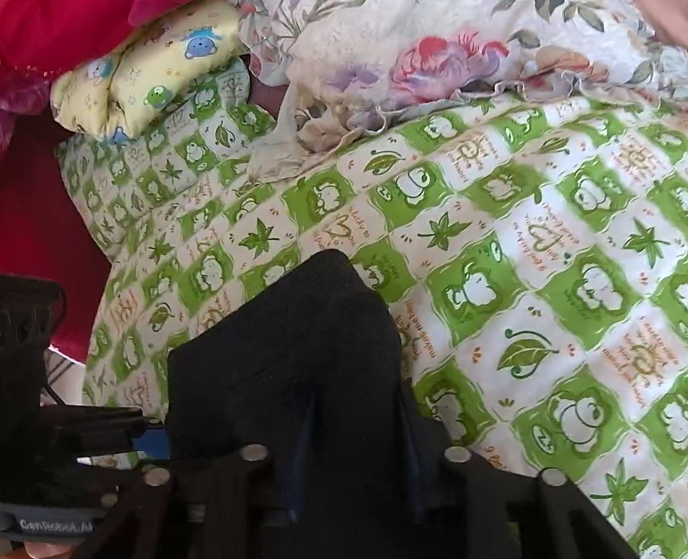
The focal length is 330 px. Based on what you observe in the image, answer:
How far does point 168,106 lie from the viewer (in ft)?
0.953

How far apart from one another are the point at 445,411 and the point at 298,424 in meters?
0.070

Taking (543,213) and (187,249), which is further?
(187,249)

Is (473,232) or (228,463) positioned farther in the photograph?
(473,232)

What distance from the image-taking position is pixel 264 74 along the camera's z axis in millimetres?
254

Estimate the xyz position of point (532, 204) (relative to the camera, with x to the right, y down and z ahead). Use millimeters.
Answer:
(101, -43, 151)

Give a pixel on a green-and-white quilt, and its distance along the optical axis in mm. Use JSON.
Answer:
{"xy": [595, 298], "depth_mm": 119}

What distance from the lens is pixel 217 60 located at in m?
0.237

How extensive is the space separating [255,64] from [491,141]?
21.9 cm

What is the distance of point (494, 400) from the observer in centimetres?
12.0

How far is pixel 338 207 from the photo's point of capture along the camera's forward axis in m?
0.205

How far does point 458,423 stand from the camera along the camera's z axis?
0.121 m

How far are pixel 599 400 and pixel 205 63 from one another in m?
0.370

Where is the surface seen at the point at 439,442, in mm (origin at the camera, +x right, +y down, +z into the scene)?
(27, 46, 82)

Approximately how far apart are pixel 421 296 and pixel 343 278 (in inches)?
1.77

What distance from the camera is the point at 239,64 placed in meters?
0.285

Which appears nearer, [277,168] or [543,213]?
[543,213]

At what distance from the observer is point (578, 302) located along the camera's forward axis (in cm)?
12.2
